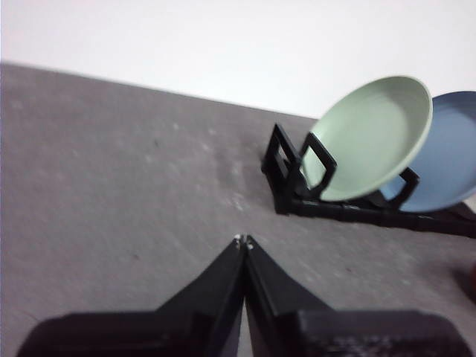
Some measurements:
Question: Range to the green plate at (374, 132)?
Answer: 468 mm

Question: Is the gripper to the left of the green plate in the image?
Answer: yes

